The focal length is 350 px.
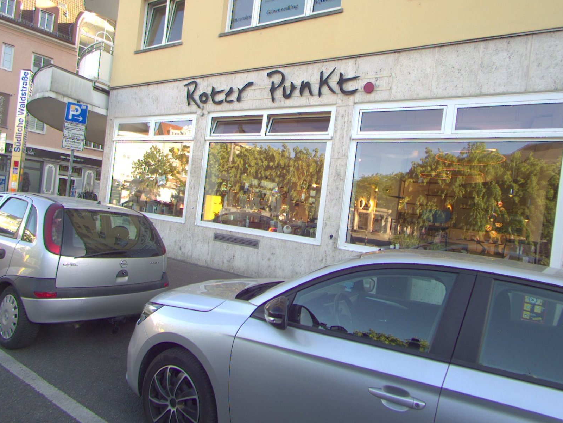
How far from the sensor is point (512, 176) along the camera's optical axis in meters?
11.8

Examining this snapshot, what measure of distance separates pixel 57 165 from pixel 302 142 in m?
23.9

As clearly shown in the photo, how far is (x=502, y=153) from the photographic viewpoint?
6241mm

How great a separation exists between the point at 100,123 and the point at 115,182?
243 cm

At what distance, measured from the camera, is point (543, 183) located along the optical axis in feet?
26.5

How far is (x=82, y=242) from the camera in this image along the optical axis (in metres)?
3.71

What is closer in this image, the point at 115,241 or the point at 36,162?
the point at 115,241

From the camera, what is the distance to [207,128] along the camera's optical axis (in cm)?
831

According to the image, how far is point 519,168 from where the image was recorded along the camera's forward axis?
11.6 metres

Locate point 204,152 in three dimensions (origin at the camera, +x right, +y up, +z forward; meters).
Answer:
(-1.84, 1.36, 8.30)

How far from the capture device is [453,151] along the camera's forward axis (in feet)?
21.2

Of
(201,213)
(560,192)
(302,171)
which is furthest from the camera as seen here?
(302,171)

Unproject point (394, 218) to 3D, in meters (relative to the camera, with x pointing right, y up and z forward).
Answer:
(3.66, -0.23, 11.25)

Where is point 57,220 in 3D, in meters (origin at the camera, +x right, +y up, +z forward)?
(-2.17, -0.09, 3.36)

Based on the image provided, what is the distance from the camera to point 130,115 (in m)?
9.78

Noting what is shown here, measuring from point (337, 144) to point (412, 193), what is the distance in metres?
13.9

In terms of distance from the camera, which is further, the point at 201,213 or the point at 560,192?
the point at 201,213

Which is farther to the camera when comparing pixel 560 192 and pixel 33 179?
pixel 33 179

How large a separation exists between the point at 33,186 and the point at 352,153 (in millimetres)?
25227

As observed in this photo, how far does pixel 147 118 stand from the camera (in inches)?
373

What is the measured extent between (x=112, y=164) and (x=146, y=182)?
1324 millimetres

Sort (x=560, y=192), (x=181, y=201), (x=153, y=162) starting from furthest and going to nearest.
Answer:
(x=153, y=162), (x=181, y=201), (x=560, y=192)

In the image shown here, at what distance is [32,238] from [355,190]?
5216mm
